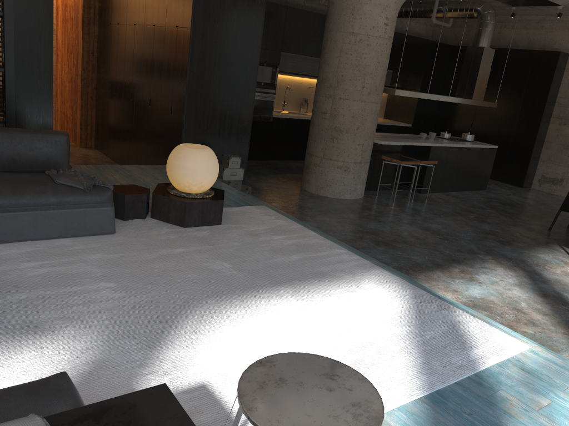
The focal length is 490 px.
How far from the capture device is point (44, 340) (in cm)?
238

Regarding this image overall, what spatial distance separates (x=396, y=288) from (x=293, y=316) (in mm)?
988

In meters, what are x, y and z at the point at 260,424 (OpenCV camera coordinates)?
(-0.06, 0.58, 1.34)

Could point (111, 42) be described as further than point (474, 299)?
Yes

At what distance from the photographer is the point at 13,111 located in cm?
491

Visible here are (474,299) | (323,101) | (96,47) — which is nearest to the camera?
(474,299)

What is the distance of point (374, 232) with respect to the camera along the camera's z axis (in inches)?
253

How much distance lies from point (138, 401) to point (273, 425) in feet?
1.44

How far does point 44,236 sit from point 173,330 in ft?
4.97

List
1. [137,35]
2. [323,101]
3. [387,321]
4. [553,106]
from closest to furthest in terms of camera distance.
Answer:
[387,321] < [137,35] < [323,101] < [553,106]

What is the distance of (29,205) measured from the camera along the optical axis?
3411 millimetres

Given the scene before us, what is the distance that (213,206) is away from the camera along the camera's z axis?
14.1 ft

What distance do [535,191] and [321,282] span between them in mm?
9361

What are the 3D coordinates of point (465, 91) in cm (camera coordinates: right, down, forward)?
(357, -241, 974)

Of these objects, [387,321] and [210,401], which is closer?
[210,401]

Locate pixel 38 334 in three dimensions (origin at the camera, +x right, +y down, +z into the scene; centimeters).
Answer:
(-121, 60, 243)

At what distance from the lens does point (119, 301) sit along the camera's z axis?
2840mm

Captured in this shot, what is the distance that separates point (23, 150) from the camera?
378 centimetres

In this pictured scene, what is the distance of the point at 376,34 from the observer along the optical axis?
726cm

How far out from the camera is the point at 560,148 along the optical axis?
36.0 ft

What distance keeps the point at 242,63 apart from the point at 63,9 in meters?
5.12

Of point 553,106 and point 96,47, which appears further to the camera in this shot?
point 553,106

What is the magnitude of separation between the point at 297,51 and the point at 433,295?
743 centimetres
